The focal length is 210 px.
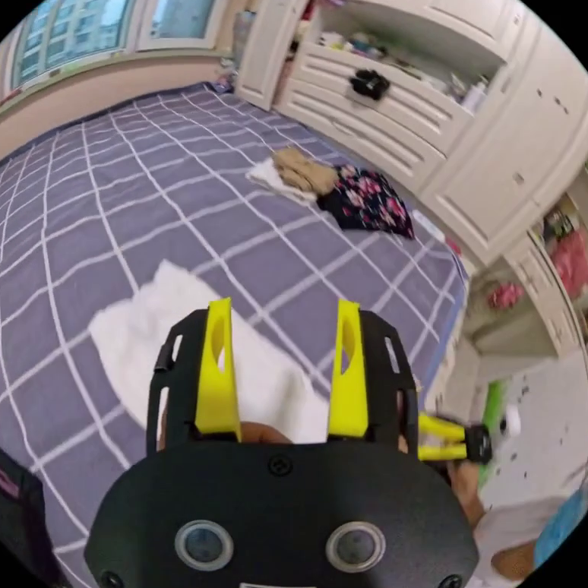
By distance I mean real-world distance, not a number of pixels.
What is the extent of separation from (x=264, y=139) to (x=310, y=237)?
2.089 feet

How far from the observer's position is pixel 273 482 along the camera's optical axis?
0.132 feet

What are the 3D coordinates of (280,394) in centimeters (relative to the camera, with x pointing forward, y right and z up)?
(33.3, -2.1, -16.9)

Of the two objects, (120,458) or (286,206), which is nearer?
(120,458)

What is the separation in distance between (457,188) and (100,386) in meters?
1.262

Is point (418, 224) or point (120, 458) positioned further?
point (418, 224)

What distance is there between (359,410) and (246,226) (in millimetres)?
510

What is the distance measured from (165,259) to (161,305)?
11.3cm

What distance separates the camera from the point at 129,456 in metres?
0.197

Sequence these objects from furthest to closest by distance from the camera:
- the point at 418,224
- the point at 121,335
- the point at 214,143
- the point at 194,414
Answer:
the point at 418,224, the point at 214,143, the point at 121,335, the point at 194,414

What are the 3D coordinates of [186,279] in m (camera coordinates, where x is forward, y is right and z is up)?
(0.382, -0.208, 0.028)

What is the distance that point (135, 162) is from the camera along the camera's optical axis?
1.729 ft

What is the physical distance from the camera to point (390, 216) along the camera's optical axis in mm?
695

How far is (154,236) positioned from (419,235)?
918 millimetres

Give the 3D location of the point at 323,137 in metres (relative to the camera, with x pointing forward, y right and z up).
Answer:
(0.946, 0.162, 0.820)

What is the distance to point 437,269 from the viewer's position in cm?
69.6

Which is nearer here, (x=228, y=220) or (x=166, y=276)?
(x=166, y=276)

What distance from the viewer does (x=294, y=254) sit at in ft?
1.683

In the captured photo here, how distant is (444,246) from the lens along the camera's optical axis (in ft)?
2.554

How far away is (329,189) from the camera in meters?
0.666

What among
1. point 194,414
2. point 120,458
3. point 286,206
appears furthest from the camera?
point 286,206

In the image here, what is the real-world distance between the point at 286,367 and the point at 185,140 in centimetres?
91.8

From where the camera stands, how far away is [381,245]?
663 millimetres
